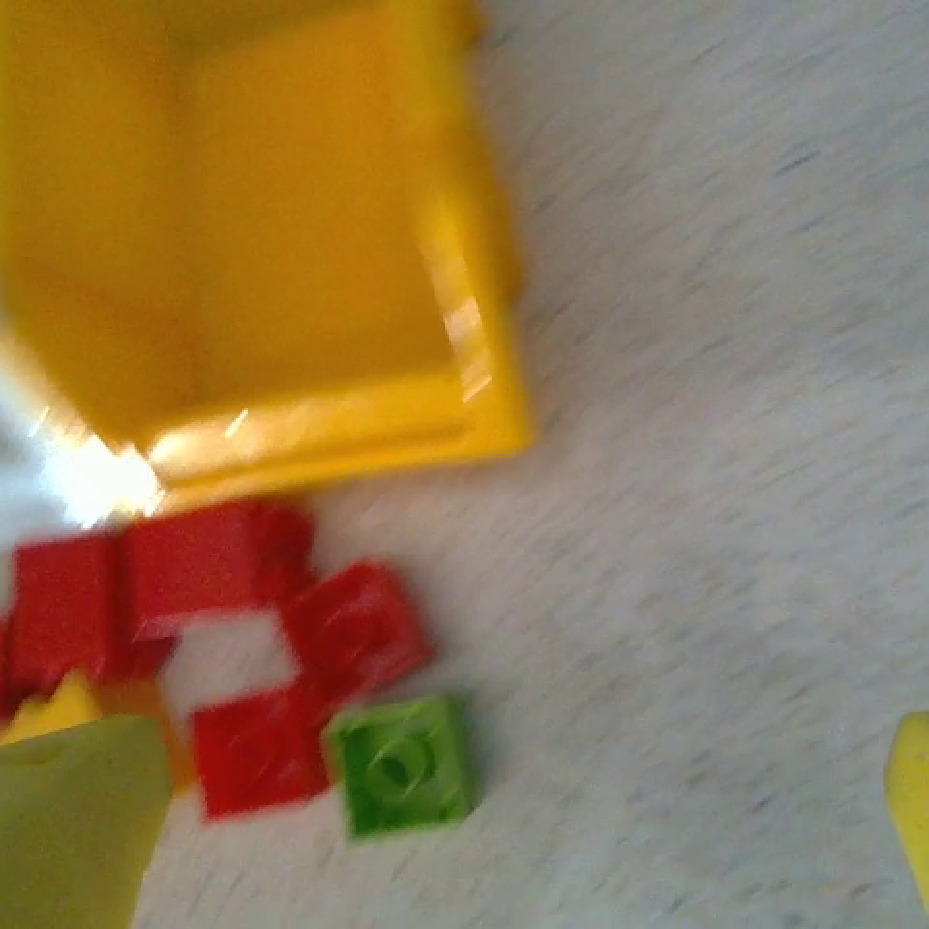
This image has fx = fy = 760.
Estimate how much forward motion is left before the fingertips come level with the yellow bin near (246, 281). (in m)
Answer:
0.181m
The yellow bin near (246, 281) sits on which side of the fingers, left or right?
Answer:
left
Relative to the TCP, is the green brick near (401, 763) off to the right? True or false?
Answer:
false
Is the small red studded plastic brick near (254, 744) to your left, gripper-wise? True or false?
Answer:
true
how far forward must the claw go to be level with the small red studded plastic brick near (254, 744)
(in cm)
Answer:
8.1cm
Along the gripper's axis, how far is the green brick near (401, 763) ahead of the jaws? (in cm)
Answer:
7.4cm
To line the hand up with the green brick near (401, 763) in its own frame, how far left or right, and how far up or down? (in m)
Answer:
left: 0.031m / down: 0.083m
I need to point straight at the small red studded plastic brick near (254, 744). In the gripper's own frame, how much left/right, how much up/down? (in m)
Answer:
left: 0.072m / down: 0.083m
